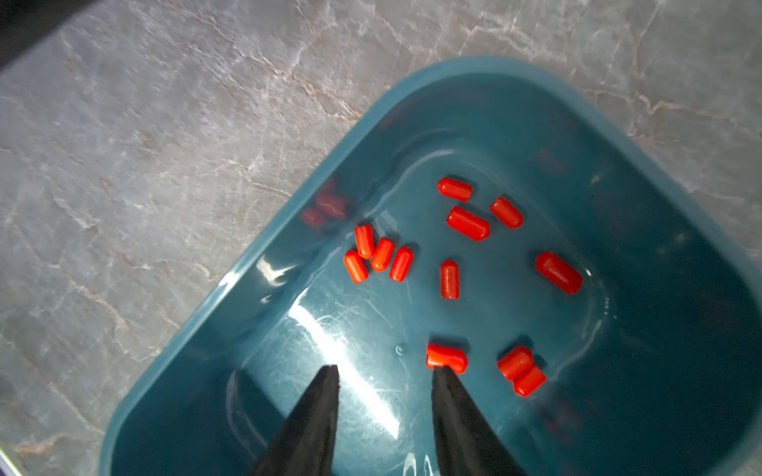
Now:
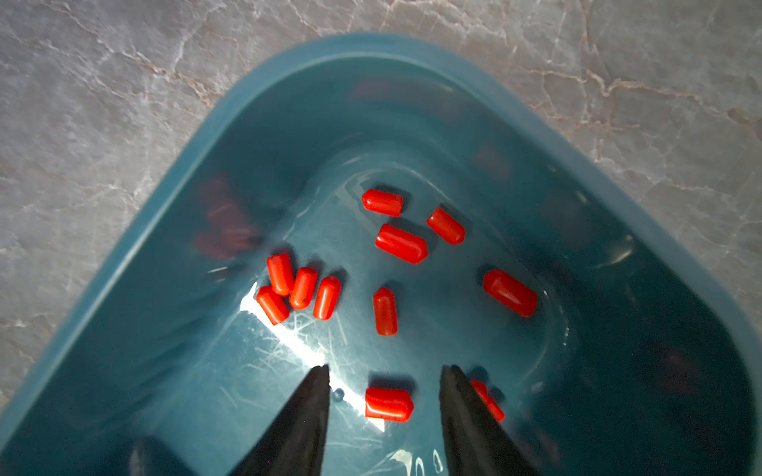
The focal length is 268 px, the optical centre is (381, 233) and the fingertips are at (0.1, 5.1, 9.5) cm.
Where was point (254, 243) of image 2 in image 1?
[346, 215]
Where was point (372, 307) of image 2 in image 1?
[439, 275]
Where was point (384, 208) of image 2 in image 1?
[455, 194]
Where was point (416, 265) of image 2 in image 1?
[480, 242]
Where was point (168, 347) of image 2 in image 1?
[269, 296]
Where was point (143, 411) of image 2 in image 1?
[241, 346]
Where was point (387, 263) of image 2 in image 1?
[454, 240]
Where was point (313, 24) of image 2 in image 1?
[406, 42]
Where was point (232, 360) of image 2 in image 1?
[315, 311]
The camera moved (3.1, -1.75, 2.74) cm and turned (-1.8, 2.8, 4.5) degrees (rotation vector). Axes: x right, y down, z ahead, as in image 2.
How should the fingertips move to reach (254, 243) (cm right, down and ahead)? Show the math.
In image 1: (346, 215)
Lens distortion: small
With the camera's turn undone = (346, 215) rotated by (1.8, -2.8, -4.5) degrees = (331, 210)
Disparity in x = 331 - 254 = 77 px
Pixels from centre = 331 - 381 = -50 px
Depth = (focal length × move right - pixels from centre × move ahead) / disparity = (268 × 3.1 - (-50) × 2.74) / 77 = (830.8 - (-137)) / 77 = 967.8 / 77 = 12.6 cm
Right of the camera = (x - centre x) × depth / focal length = (254 - 381) × 12.6 / 268 = -6.0 cm
Down from the camera = (y - centre y) × depth / focal length = (243 - 233) × 12.6 / 268 = 0.5 cm
Offset = (right, down, depth) - fingertips = (-6.0, 0.5, 12.6) - (0.1, 5.1, 9.5) = (-6.1, -4.6, 3.1) cm
Is that point where the fingertips would close? no
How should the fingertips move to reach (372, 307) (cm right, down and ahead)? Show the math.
In image 1: (439, 275)
Lens distortion: small
With the camera's turn undone = (439, 275) rotated by (1.8, -2.8, -4.5) degrees = (428, 262)
Disparity in x = 428 - 372 = 56 px
Pixels from centre = 428 - 381 = 47 px
Depth = (focal length × move right - pixels from centre × move ahead) / disparity = (268 × 3.1 - 47 × 2.74) / 56 = (830.8 - 128.78) / 56 = 702.02 / 56 = 12.5 cm
Right of the camera ≈ -0.4 cm
Down from the camera ≈ 3.2 cm
Offset = (right, down, depth) - fingertips = (-0.4, 3.2, 12.5) - (0.1, 5.1, 9.5) = (-0.5, -1.9, 3.0) cm
Is that point where the fingertips would close? no
